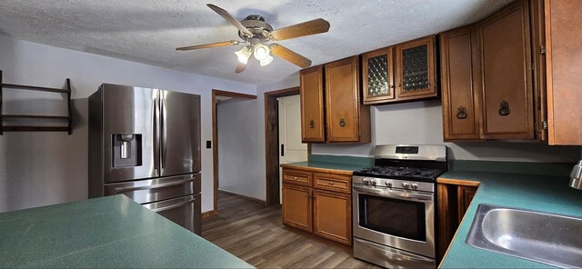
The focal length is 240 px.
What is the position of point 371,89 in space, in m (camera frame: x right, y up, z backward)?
(0.85, 0.48, -2.58)

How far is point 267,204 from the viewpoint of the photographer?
13.3 ft

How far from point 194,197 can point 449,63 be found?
2.73 metres

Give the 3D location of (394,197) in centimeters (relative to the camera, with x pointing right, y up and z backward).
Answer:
(88, -54, -209)

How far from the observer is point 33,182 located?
2.33m

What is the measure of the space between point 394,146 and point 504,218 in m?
1.58

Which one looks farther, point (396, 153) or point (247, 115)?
point (247, 115)

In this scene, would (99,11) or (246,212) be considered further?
(246,212)

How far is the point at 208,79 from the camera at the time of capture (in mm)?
3623

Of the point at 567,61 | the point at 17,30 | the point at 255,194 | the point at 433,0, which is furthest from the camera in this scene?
the point at 255,194

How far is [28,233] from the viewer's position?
90cm

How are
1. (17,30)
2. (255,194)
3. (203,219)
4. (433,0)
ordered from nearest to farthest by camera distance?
(433,0) → (17,30) → (203,219) → (255,194)

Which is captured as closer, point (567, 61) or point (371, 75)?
point (567, 61)

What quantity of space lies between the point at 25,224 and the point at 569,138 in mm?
2236

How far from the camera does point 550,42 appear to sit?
3.44 ft

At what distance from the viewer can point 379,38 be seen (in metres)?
2.25

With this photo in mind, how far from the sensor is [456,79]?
2033 mm

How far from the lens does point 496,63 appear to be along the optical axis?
174 cm

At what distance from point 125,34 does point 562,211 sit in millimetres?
3078

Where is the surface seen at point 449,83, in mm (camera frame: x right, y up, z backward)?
(1343, 435, -2070)

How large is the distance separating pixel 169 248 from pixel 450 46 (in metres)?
2.41

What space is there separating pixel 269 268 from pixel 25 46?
306 centimetres

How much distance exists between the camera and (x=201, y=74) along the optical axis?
3.50 metres
